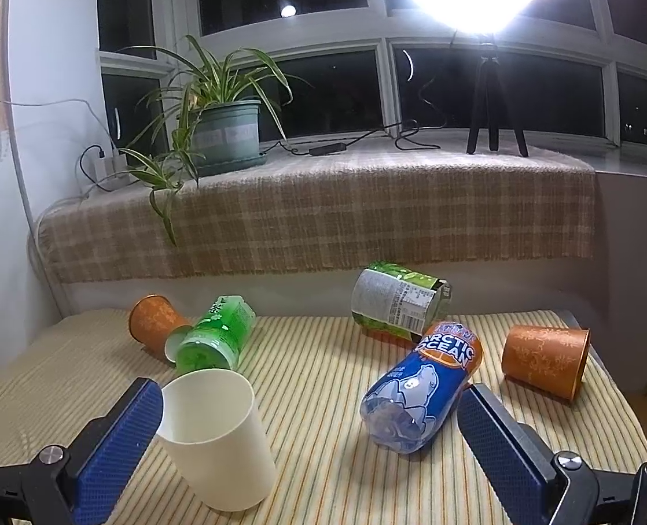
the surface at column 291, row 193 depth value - 44.1 centimeters
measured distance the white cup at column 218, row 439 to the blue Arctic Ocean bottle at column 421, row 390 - 15.0 centimeters
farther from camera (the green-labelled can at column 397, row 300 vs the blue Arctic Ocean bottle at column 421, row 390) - the green-labelled can
